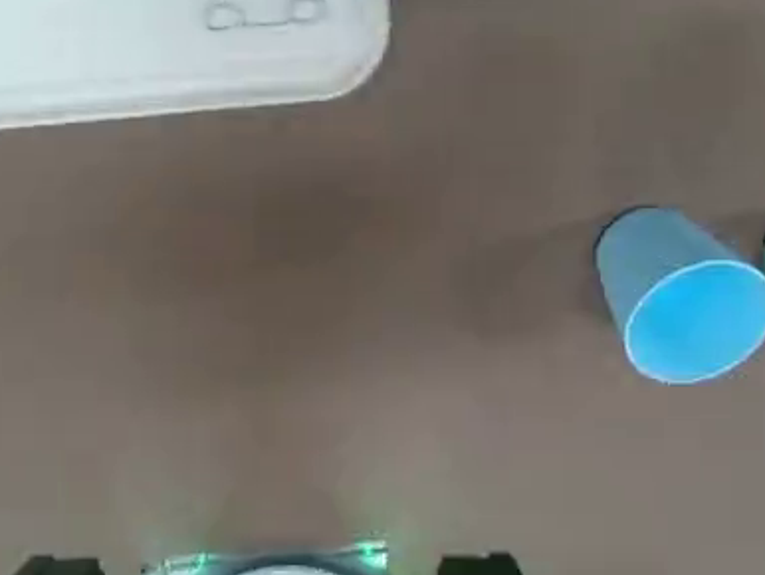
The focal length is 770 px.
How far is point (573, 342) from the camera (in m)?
0.500
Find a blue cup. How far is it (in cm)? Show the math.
Position in the image: (686, 296)
Edges: (605, 227), (739, 361)
Span in the image = sqrt((739 - 605)**2 + (361 - 227)**2) = 190 px
True span ~ 10.4 cm
Depth = focal length * true span / span in the image = 770 * 10.4 / 190 = 42.1 cm
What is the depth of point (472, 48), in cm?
39.0
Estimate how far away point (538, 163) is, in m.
0.427
